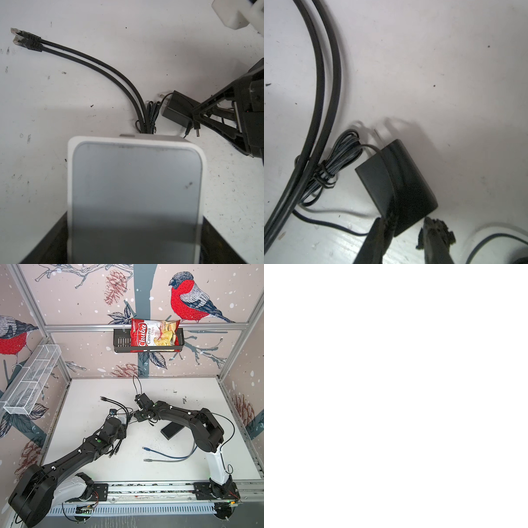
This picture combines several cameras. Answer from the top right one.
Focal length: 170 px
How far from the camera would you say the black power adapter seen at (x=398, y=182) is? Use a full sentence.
From the lens, the black power adapter seen at (x=398, y=182) is about 111mm away.
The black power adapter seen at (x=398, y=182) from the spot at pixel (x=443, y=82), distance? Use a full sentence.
The black power adapter seen at (x=398, y=182) and the spot at pixel (x=443, y=82) are 82mm apart.
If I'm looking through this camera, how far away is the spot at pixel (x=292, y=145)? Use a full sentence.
The depth of the spot at pixel (x=292, y=145) is 145mm.
